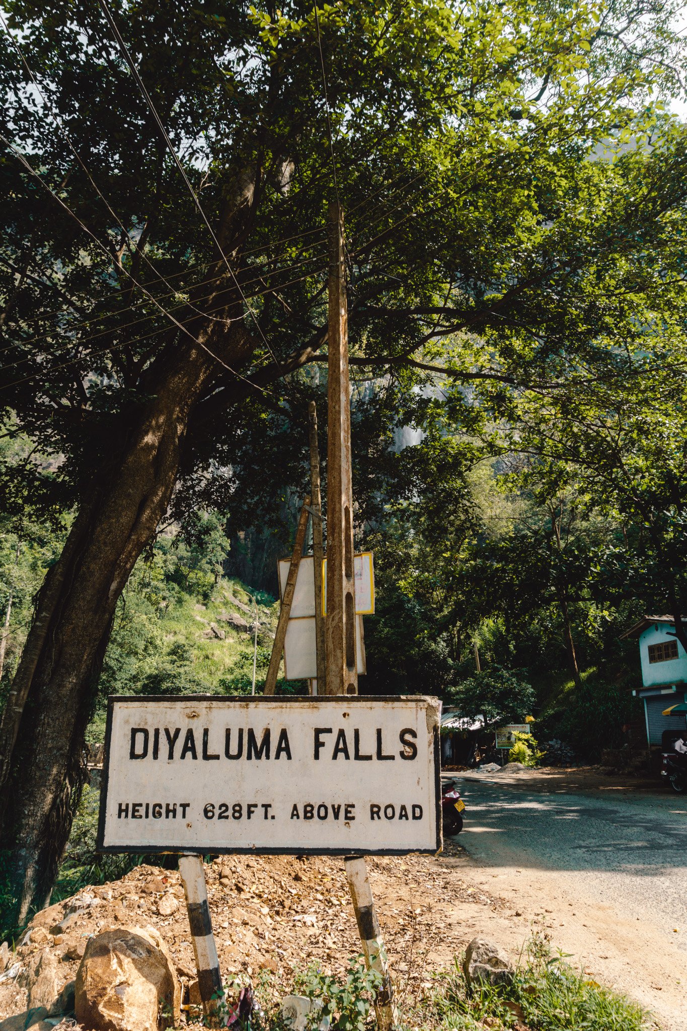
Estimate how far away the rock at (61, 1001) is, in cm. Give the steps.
Endpoints: (75, 980), (49, 1016)
True size ≈ 25.6 cm
Apparent size = √((75 - 49)² + (1016 - 980)²) = 44 px
Focal length ≈ 660 px
Distance from the camera = focal length × true size / apparent size = 660 × 25.6 / 44 = 384.0 cm
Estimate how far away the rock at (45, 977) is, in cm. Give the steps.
Endpoints: (49, 949), (37, 1006)
True size ≈ 36.9 cm
Apparent size = √((49 - 37)² + (1006 - 949)²) = 58 px
Distance from the camera = focal length × true size / apparent size = 660 × 36.9 / 58 = 419.9 cm
